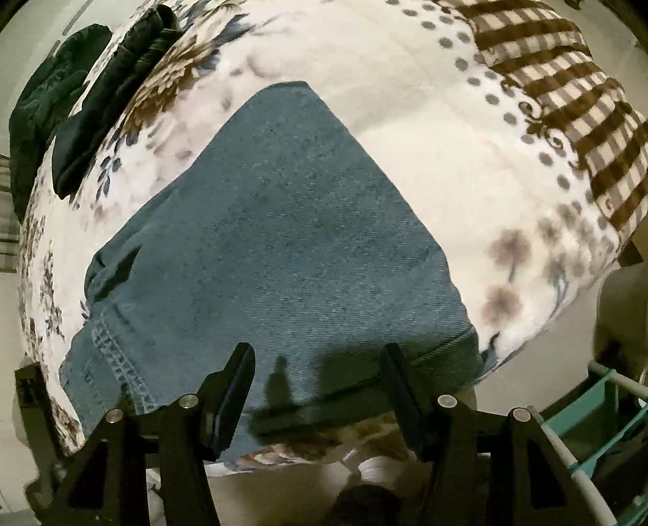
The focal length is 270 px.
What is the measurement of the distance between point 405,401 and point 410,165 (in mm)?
123

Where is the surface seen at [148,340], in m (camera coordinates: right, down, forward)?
(-0.149, 0.065, 0.188)

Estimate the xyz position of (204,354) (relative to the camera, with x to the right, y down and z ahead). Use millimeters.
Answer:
(-84, 63, 167)

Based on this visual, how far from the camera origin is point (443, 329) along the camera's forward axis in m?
0.126

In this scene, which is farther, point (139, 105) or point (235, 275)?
point (139, 105)

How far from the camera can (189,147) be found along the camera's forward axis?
18.8cm

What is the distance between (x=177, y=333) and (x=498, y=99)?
0.933 feet

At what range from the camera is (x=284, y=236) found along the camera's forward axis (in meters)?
0.154

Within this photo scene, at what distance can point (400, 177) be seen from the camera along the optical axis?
0.473ft

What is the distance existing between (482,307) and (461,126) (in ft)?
0.360

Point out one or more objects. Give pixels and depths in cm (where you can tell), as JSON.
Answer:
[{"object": "brown checked cloth", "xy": [579, 94]}, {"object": "pants", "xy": [284, 246], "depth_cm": 15.4}, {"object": "blanket", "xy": [427, 129], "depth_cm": 14.1}]

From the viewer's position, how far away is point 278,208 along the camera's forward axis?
154mm

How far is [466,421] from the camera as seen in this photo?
6.3 cm

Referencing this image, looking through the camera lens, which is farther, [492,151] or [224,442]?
[492,151]

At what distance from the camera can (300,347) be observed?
0.476ft

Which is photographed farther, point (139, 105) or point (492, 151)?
point (139, 105)

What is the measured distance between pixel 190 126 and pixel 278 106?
88mm

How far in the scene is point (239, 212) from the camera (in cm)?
16.1
